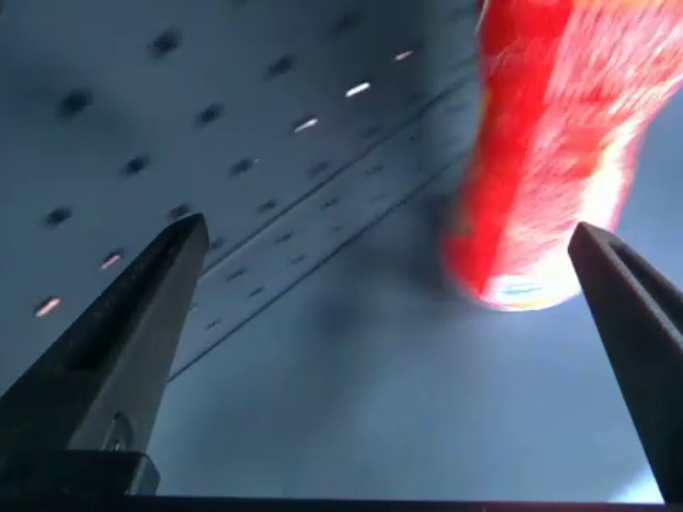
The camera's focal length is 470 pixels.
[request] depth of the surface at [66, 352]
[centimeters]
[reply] 8.0 centimeters
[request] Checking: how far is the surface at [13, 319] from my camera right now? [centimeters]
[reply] 15.3 centimeters
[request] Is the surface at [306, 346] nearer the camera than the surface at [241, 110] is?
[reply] Nope
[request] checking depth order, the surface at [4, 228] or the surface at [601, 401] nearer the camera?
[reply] The surface at [4, 228]
